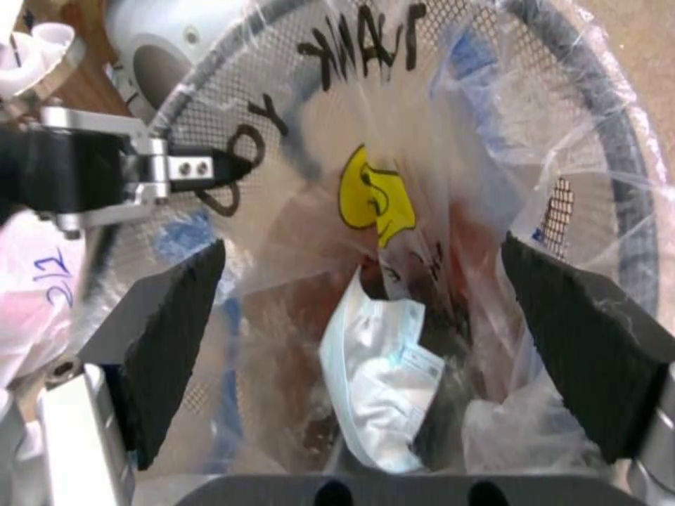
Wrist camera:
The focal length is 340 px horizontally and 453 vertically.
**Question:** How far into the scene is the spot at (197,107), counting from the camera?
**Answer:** 21.1 centimeters

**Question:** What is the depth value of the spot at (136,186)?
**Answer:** 17.7 centimeters

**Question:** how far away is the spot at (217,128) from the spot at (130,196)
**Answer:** 6.7 centimeters

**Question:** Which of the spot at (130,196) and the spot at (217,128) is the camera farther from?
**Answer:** The spot at (217,128)

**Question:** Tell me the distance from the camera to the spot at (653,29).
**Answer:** 65.0 centimeters

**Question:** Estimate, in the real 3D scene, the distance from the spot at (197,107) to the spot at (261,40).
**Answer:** 5.1 centimeters

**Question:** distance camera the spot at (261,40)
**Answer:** 20.6 centimeters

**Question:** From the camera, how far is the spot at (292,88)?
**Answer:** 22.6 centimeters

